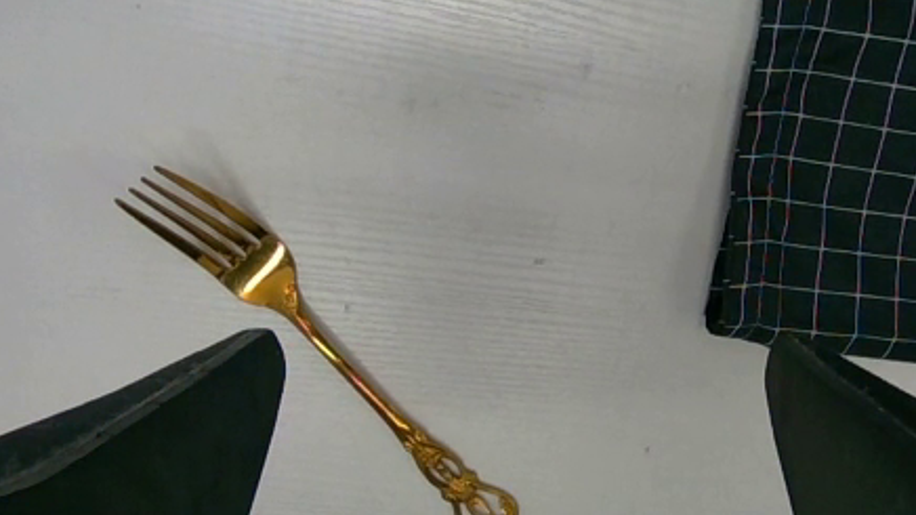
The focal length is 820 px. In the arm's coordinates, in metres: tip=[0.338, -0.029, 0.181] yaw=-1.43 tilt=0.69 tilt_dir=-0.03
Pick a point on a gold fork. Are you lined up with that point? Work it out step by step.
Gold fork: at (332, 368)
Spot straight below the gripper: (480, 214)
Offset right in the image ≈ -0.058 m
Offset up in the image ≈ -0.060 m
Image right, in the arm's axes = (cos(yaw), sin(yaw)) = (cos(-1.43), sin(-1.43)) = (0.140, -0.990)
Image up, in the arm's axes = (-sin(yaw), cos(yaw)) = (0.990, 0.140)
Move = offset right * image right + offset up * image up = -0.058 * (0.140, -0.990) + (-0.060) * (0.990, 0.140) = (-0.068, 0.049) m
Target = tip + move = (0.338, -0.029) + (-0.068, 0.049) = (0.270, 0.020) m
Distance to move = sqrt((-0.068)^2 + 0.049^2) = 0.084 m
Lined up (within 0.02 m)? 0.084 >= 0.02, so no
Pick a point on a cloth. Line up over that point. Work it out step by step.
Cloth: at (900, 114)
Spot straight below the gripper: (480, 214)
Offset right in the image ≈ 0.158 m
Offset up in the image ≈ 0.037 m
Image right, in the arm's axes = (cos(yaw), sin(yaw)) = (cos(-1.43), sin(-1.43)) = (0.140, -0.990)
Image up, in the arm's axes = (-sin(yaw), cos(yaw)) = (0.990, 0.140)
Move = offset right * image right + offset up * image up = 0.158 * (0.140, -0.990) + 0.037 * (0.990, 0.140) = (0.059, -0.151) m
Target = tip + move = (0.338, -0.029) + (0.059, -0.151) = (0.397, -0.180) m
Distance to move = sqrt(0.059^2 + (-0.151)^2) = 0.162 m
Lined up before moving (within 0.02 m)? 0.162 >= 0.02, so no
